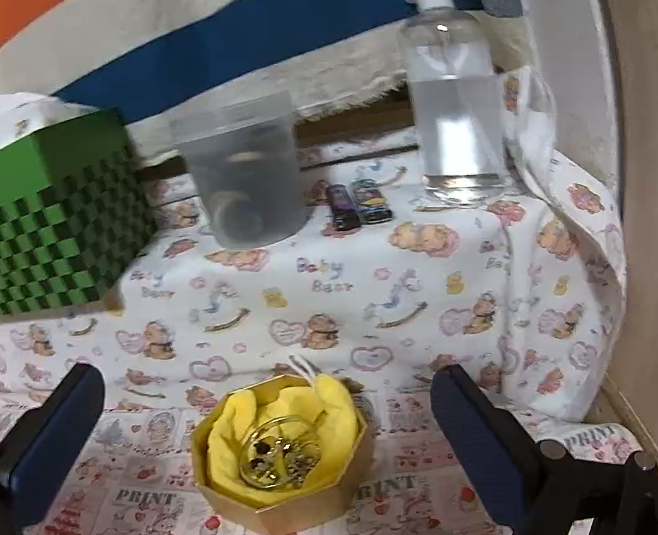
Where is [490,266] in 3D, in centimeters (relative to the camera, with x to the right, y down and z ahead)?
(12.2, 0.0, 27.3)

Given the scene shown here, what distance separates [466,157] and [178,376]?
301 mm

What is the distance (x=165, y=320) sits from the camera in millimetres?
281

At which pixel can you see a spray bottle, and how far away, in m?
(455,82), 0.259 m

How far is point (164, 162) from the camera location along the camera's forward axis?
1.123ft

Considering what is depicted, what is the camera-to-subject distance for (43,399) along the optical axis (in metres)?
0.33

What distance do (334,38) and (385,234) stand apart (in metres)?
0.16

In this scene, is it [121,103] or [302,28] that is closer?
[302,28]

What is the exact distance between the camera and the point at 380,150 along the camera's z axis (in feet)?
1.14

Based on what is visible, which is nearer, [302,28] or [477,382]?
[302,28]

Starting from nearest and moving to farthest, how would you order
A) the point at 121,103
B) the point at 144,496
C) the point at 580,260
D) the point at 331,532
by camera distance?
the point at 331,532, the point at 144,496, the point at 580,260, the point at 121,103

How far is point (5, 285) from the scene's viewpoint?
236mm

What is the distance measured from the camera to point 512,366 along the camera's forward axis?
0.929ft

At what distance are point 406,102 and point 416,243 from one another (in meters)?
0.20

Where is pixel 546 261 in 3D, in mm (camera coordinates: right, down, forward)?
(171, -3, 267)

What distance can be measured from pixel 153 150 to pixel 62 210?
0.13 meters

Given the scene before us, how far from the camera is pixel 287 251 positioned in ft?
0.87

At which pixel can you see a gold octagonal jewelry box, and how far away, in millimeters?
[282,464], 243 millimeters

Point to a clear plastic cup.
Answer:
(245, 171)

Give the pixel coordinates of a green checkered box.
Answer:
(41,224)

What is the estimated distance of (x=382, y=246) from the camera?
0.853 feet
